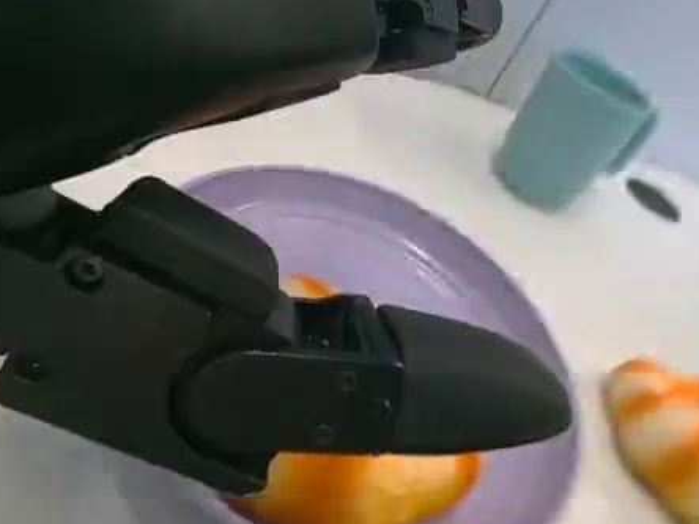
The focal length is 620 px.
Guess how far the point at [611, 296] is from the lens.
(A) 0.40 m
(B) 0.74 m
(A)
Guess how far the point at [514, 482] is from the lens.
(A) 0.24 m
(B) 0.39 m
(A)
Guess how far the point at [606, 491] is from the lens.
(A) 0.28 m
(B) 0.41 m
(A)
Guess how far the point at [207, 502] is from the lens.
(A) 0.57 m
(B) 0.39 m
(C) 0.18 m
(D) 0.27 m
(C)
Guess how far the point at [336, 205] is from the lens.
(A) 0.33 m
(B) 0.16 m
(A)
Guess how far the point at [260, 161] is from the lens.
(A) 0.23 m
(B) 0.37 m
(B)
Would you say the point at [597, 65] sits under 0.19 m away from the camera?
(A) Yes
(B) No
(B)
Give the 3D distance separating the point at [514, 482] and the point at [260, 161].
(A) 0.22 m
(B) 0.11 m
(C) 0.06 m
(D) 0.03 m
(A)
